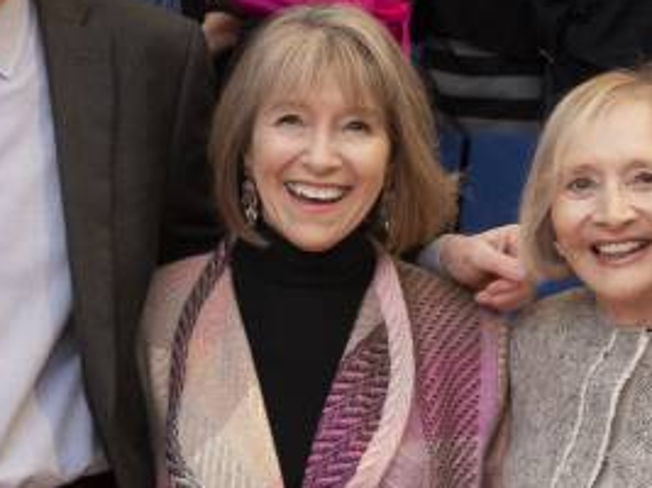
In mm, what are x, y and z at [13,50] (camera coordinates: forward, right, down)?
(2953, -434, -270)

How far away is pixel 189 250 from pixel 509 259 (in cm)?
51

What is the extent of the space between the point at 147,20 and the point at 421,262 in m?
0.53

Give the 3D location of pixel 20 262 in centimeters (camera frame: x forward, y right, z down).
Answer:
(287, -41, 2)

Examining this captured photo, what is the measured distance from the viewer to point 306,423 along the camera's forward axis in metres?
2.89

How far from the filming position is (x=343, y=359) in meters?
2.90

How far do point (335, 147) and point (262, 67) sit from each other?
15 cm

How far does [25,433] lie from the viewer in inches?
112

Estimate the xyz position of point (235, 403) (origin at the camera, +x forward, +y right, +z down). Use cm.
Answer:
(289, -12, 22)

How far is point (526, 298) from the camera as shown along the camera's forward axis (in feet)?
9.67

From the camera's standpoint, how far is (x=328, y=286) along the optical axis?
2.96 meters

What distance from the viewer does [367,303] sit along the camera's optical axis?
2939mm

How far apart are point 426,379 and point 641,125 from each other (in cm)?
44

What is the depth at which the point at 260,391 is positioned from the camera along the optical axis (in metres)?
2.90

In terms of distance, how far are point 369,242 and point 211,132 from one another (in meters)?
0.28

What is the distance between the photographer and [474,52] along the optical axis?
690 cm

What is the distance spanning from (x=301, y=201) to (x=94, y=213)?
0.28m

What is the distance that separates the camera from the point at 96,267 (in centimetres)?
287
